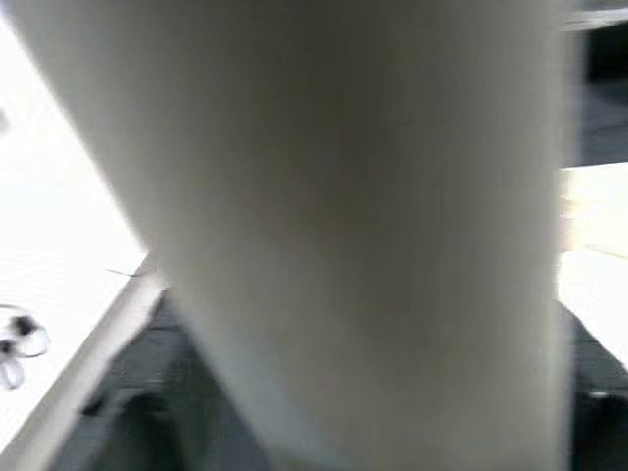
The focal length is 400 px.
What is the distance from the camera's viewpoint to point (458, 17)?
3.7cm

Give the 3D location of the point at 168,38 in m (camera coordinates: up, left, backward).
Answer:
(0.019, 0.014, -0.038)

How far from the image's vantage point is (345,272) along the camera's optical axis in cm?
4.5

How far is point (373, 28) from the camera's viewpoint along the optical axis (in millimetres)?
37

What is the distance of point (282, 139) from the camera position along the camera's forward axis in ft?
0.13

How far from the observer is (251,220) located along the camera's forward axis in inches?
1.69

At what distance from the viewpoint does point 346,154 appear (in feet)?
0.13

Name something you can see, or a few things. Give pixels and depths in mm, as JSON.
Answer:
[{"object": "leg", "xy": [324, 226], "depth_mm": 43}]

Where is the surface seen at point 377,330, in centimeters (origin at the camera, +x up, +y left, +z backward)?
(-1.2, -0.8, -4.8)

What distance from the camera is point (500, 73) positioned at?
0.04 metres

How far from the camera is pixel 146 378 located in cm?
5.9

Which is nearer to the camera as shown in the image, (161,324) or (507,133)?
(507,133)

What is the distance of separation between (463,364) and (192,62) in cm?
4.7

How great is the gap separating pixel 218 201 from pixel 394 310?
24 millimetres

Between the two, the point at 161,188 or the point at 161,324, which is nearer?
the point at 161,188

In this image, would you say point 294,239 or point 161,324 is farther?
point 161,324

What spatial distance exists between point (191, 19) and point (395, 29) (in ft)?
0.06
